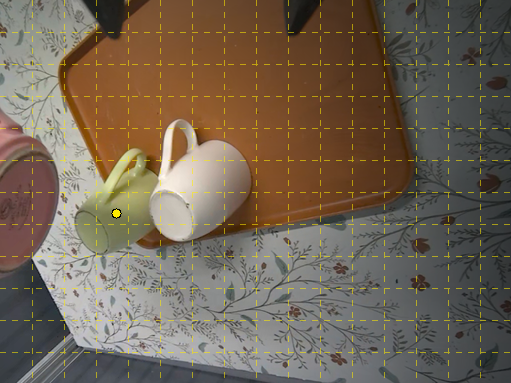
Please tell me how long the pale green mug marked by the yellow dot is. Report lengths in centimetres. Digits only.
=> 12.1
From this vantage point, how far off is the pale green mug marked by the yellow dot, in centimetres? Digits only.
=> 38.7
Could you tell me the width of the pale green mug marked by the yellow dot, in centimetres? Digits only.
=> 8.3
